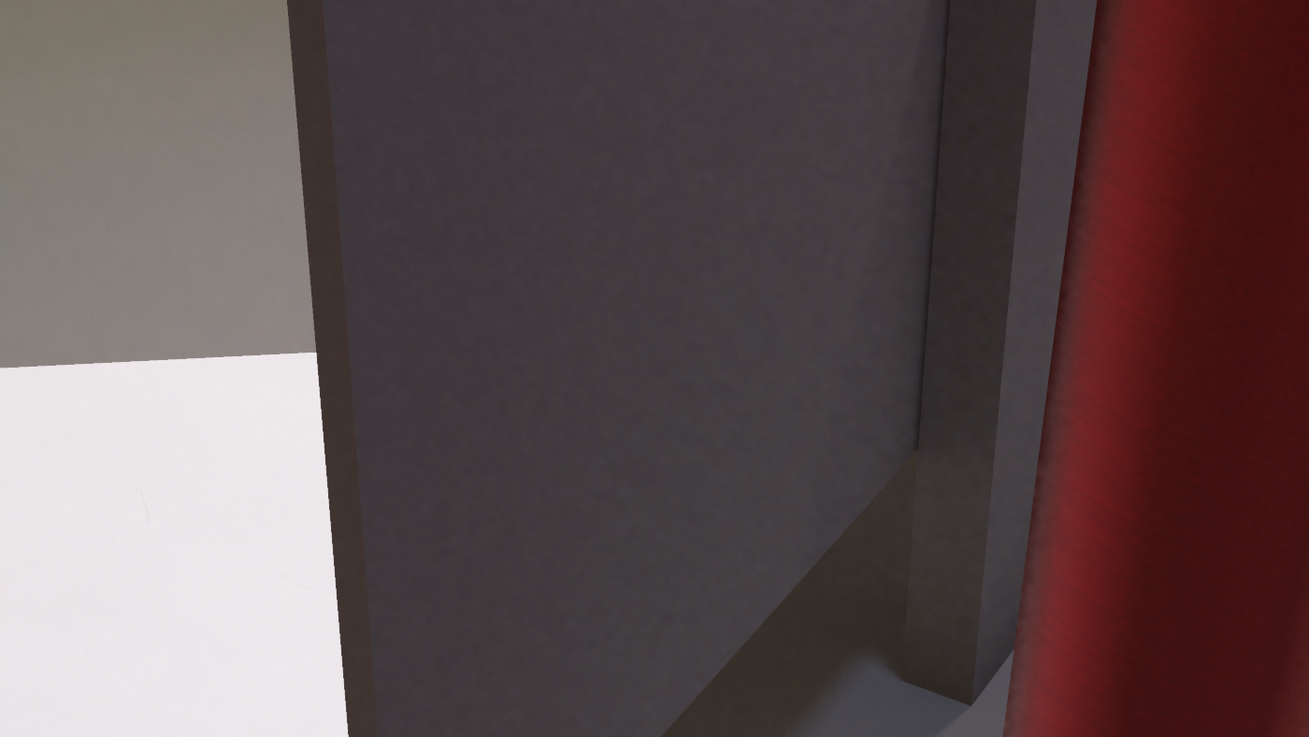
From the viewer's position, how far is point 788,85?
614 mm

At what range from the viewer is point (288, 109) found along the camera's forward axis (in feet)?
9.363

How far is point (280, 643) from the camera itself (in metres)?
0.849

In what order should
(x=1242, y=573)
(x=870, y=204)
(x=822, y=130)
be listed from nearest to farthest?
(x=1242, y=573) < (x=822, y=130) < (x=870, y=204)

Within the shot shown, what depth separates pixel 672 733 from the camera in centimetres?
79.5

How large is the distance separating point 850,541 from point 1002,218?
201 millimetres

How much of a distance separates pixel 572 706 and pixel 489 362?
4.67 inches

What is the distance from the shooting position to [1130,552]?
305 millimetres

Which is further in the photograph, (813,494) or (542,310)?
(813,494)

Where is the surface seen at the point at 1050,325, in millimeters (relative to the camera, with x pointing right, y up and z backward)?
(121, 13, -766)

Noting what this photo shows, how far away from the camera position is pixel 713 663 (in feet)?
2.220

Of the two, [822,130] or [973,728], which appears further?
[973,728]

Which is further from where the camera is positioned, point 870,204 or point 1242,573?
point 870,204

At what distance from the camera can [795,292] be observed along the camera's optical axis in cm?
65.4

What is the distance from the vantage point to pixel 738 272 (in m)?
0.619

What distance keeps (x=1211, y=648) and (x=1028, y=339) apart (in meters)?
0.448

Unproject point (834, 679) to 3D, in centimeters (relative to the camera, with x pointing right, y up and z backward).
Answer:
(5.9, -10.2, -81.8)

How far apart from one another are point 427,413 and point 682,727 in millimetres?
314

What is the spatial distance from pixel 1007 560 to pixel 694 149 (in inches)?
10.46

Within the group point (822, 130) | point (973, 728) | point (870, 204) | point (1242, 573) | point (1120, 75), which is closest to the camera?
point (1120, 75)

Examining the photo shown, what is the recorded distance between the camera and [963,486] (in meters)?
0.766

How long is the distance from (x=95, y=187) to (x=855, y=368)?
6.906 ft

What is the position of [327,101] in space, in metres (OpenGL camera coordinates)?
(-0.058, 0.048, -0.446)
